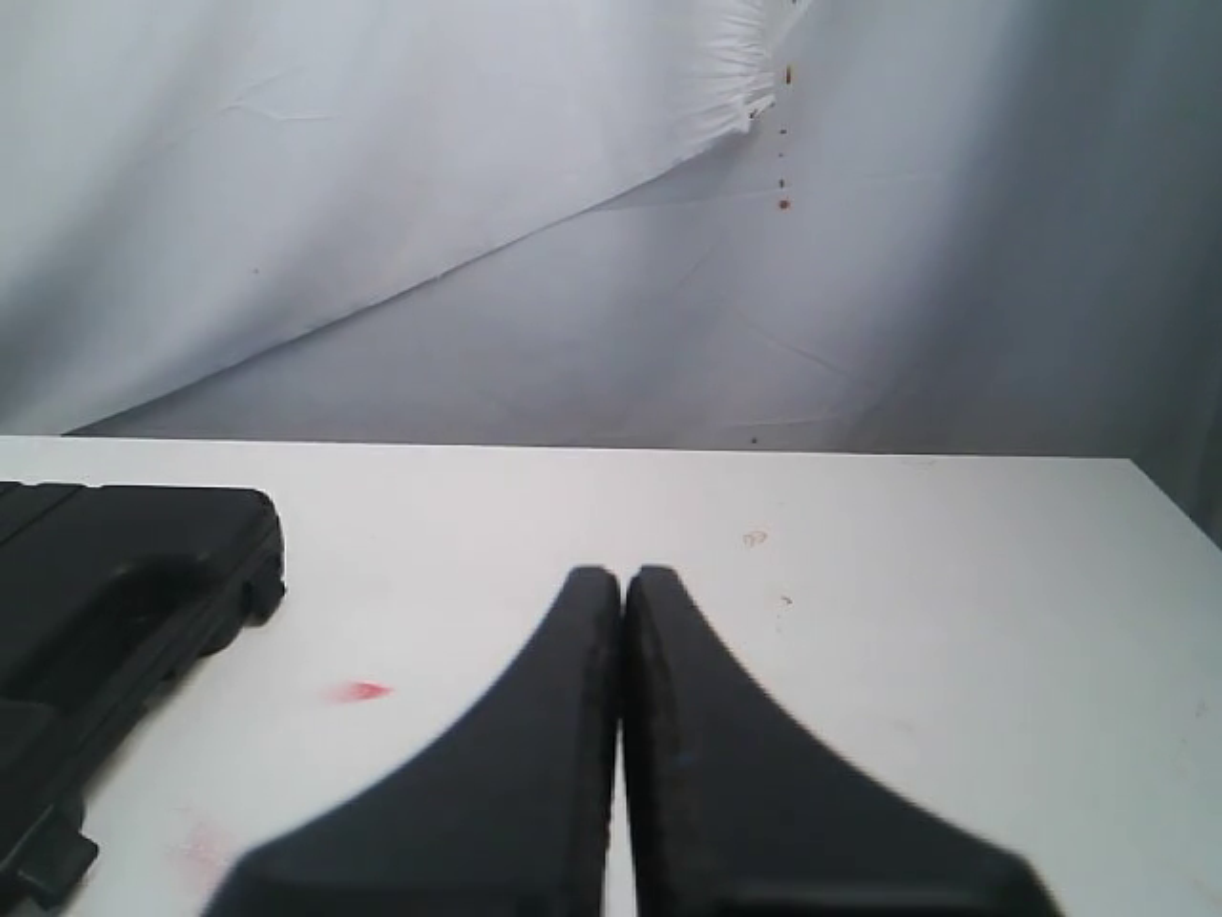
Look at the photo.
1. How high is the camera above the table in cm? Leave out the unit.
29.8
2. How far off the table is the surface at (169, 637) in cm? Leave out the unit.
3.9
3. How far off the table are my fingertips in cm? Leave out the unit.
22.1
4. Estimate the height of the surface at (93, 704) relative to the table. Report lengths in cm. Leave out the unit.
4.4
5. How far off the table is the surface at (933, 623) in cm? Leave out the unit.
0.0
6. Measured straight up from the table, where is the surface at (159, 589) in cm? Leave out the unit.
4.1
